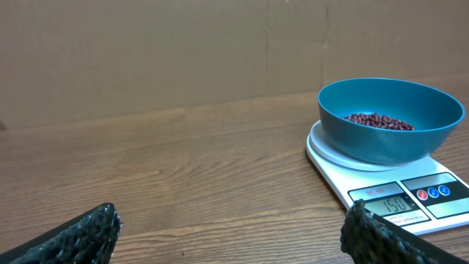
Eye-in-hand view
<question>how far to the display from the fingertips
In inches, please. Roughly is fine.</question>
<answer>Roughly 10 in</answer>
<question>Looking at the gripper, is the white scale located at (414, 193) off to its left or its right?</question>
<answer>Right</answer>
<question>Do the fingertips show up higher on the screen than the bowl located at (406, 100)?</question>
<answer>No</answer>
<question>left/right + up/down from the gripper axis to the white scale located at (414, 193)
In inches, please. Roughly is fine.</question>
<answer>8 in to the right / 5 in down</answer>
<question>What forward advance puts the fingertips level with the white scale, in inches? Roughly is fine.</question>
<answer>Roughly 6 in</answer>
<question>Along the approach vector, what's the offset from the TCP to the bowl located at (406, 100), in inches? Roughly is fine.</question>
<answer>Roughly 11 in</answer>
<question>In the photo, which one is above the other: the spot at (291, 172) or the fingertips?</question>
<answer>The spot at (291, 172)</answer>
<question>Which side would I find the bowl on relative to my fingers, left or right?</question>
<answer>Right</answer>
